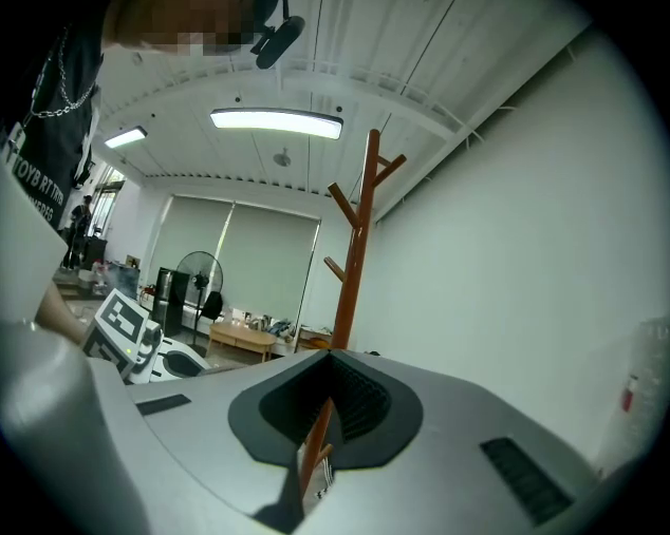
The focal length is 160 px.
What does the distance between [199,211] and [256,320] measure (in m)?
2.414

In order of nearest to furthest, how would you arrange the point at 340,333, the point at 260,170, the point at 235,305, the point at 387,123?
the point at 340,333 → the point at 387,123 → the point at 260,170 → the point at 235,305

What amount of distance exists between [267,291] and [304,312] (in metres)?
0.723

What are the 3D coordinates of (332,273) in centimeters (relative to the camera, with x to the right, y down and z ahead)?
(-4.4, 10.5, 262.4)

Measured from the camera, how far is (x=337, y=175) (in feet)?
6.866

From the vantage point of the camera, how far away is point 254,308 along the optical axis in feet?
8.156

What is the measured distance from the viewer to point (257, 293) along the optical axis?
8.282 ft

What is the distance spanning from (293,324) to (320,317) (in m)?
0.479

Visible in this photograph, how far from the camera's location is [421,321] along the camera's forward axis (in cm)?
128.5

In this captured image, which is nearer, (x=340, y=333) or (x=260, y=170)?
(x=340, y=333)

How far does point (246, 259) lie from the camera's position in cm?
256.4

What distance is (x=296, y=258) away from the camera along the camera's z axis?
269.3 centimetres

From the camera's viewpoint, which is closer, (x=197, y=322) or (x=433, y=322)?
(x=433, y=322)

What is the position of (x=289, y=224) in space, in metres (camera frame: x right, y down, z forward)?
(-0.820, -0.774, 2.742)

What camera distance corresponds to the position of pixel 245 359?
1979 mm

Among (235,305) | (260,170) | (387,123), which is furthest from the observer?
(235,305)

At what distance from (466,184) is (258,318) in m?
3.139

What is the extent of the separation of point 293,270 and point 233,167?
2.001 m

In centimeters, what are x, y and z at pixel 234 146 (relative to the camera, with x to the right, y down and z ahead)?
(-135.4, -163.4, 162.9)

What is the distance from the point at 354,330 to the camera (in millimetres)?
2421

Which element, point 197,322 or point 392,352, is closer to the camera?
point 392,352

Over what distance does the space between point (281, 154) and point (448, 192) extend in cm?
171.6

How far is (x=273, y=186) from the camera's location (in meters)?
2.505
